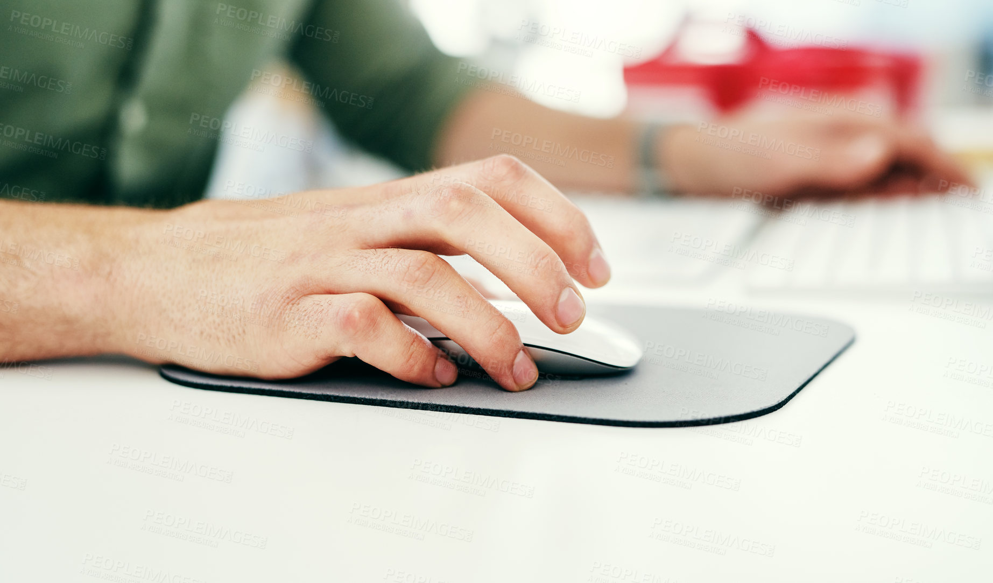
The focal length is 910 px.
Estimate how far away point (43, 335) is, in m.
0.328
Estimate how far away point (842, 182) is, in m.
0.544
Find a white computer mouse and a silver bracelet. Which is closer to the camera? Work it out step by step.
White computer mouse: pixel (554, 345), depth ≈ 31.4 cm
Silver bracelet: pixel (650, 162), depth ≈ 64.9 cm
Comparison: 31.4 < 64.9
Closer: white computer mouse
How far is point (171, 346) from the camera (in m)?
0.325
